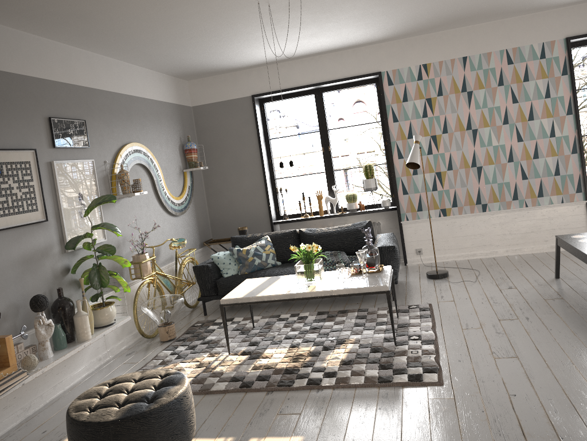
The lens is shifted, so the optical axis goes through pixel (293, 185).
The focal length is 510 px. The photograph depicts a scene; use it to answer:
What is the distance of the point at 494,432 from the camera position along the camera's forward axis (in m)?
2.70

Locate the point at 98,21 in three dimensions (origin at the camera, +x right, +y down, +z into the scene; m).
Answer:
(-1.65, -1.39, 4.30)

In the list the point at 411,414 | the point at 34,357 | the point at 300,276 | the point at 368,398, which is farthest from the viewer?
the point at 300,276

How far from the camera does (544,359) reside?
347 cm

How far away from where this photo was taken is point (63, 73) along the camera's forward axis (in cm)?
471

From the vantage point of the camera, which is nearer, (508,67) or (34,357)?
(34,357)

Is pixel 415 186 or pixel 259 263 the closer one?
pixel 259 263

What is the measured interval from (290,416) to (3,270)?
7.70 ft

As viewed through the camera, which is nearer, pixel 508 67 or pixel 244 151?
pixel 508 67

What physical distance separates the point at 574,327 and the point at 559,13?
162 inches

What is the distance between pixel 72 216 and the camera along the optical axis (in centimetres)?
454

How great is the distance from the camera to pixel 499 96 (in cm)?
648

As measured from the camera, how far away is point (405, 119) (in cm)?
677

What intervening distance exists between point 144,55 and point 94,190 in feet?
5.51

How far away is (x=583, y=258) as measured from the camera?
4396 mm

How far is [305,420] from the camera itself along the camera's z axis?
3109mm

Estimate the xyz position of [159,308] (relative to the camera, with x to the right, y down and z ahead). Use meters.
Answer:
(-1.30, 1.18, 4.89)

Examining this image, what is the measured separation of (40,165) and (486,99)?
17.1 ft

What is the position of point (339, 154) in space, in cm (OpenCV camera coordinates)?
(342, -232, 3806)

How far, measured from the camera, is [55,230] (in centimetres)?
434

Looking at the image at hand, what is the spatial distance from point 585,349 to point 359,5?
3.50 metres

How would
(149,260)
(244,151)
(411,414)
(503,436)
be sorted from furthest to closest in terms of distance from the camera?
(244,151) → (149,260) → (411,414) → (503,436)

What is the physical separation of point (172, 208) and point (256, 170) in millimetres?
1430
